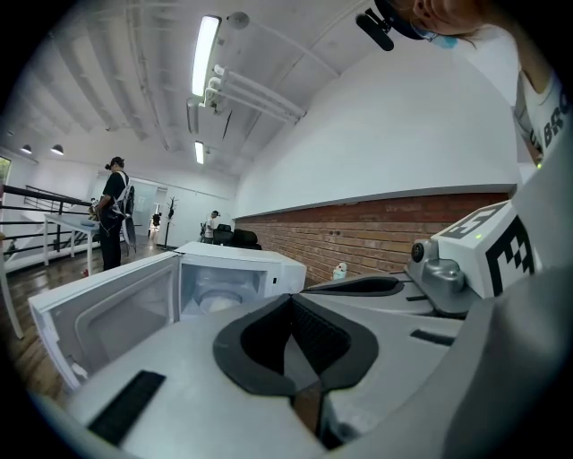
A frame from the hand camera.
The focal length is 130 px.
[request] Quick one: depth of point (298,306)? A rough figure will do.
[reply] The depth is 9 centimetres.
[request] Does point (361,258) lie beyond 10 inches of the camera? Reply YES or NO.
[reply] YES.
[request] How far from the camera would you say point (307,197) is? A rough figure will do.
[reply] I'd estimate 123 centimetres.
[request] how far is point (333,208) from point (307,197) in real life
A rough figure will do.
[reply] The distance is about 26 centimetres.
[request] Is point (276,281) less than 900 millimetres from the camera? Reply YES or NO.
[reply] YES.
